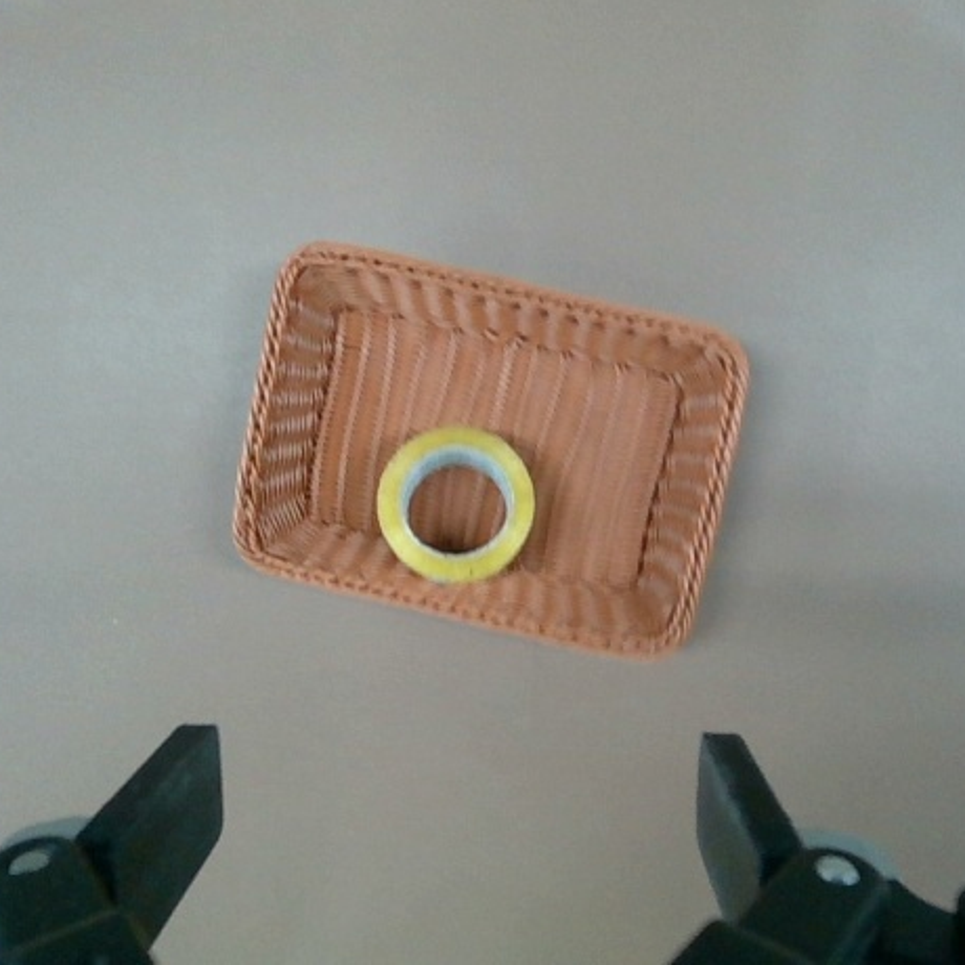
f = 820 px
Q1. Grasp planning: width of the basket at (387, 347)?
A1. 30.9 centimeters

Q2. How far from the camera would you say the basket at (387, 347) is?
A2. 57.5 centimeters

